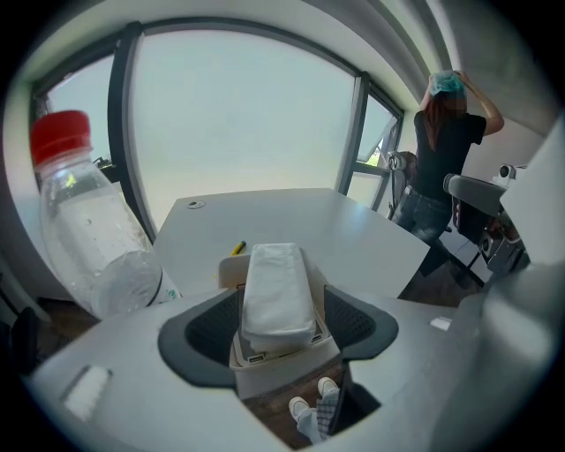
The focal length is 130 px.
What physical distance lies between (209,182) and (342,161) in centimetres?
114.1

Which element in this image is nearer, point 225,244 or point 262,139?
point 225,244

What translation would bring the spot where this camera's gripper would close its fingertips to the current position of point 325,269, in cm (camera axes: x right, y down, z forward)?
(7.7, 3.8, 14.2)

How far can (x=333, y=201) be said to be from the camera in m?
0.571

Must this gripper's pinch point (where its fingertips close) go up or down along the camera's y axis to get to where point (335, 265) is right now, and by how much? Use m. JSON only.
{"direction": "down", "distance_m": 0.034}

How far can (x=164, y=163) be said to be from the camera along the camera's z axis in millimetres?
587

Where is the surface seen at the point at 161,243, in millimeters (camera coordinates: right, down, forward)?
(-291, 46, 252)

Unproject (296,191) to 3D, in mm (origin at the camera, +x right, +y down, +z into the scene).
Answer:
(65, -162, 637)

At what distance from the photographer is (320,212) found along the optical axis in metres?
0.464

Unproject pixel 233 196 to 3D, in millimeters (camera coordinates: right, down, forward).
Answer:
(-197, -112, 508)

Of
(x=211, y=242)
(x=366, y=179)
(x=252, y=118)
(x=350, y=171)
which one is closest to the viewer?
(x=211, y=242)

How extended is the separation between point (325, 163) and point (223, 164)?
2.744 feet

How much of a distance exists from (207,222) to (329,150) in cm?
113.1

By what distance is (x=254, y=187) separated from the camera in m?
0.938

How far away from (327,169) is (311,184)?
221mm

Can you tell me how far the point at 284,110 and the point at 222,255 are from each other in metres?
0.960

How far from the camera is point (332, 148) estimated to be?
104.1cm

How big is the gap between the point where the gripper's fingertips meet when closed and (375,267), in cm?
26.0

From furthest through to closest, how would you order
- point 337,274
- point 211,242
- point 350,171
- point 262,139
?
point 350,171 → point 262,139 → point 211,242 → point 337,274

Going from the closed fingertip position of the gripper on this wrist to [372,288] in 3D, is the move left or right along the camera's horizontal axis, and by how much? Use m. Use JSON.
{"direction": "right", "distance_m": 0.168}

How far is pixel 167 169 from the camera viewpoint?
61.1 centimetres

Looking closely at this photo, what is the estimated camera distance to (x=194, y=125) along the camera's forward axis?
1.857 feet

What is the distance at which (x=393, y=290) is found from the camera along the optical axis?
0.684 ft

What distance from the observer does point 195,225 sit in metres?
0.324

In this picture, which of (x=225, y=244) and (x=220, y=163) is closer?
(x=225, y=244)

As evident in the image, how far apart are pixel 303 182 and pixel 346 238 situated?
2.799ft
